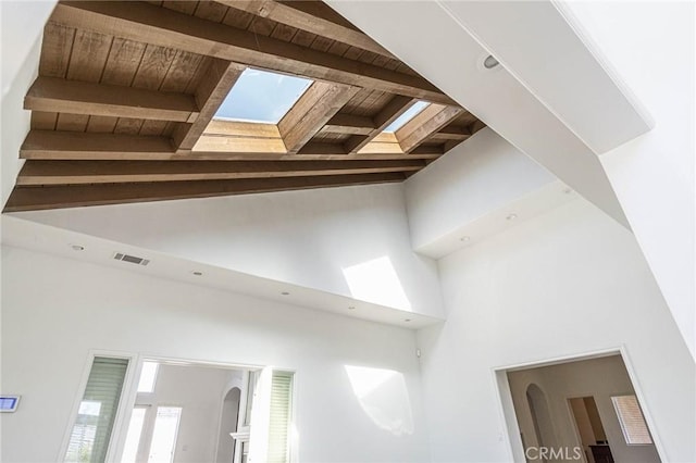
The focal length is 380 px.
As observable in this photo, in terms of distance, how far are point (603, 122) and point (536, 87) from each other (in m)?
0.37

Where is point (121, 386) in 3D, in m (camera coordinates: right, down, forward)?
(-2.49, 1.70, 4.16)

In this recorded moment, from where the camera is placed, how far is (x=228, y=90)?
105 inches

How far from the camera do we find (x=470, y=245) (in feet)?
21.4

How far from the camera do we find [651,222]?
5.08 feet

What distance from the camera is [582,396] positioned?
7.86 meters

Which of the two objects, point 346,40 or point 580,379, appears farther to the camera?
point 580,379

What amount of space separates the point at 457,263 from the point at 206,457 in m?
7.01

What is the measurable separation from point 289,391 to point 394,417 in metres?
1.85

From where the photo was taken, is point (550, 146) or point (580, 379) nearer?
point (550, 146)

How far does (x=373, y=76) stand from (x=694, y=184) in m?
2.27

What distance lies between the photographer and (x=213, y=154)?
3.46 meters

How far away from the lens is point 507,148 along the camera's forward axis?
5562mm

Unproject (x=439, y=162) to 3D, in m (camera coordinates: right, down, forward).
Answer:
(1.59, -1.20, 6.57)

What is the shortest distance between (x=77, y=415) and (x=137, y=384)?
1.91ft

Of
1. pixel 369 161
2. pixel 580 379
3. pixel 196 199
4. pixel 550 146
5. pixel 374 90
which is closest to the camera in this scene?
pixel 550 146

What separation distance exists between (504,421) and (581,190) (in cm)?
406

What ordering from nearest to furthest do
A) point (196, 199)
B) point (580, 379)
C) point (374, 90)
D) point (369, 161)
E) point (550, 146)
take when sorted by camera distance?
point (550, 146) → point (374, 90) → point (196, 199) → point (369, 161) → point (580, 379)

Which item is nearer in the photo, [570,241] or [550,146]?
[550,146]

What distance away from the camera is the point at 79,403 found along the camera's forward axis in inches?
153

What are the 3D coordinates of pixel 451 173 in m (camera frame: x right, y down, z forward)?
(1.73, -0.97, 6.32)

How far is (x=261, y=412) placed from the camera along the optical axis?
4961 millimetres

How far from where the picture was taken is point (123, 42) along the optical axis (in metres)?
2.24
